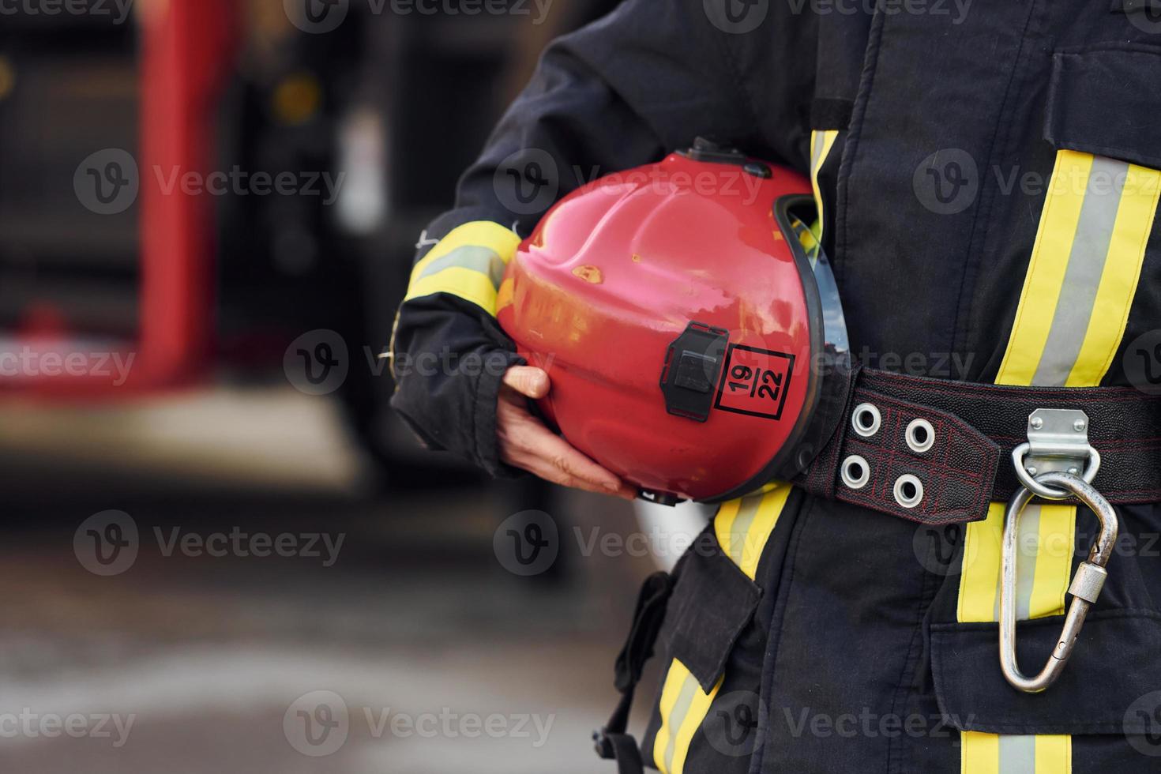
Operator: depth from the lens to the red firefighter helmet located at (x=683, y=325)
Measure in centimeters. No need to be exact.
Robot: 139 cm, roughly.
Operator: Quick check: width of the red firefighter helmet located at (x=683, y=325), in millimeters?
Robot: Just about 230 mm.
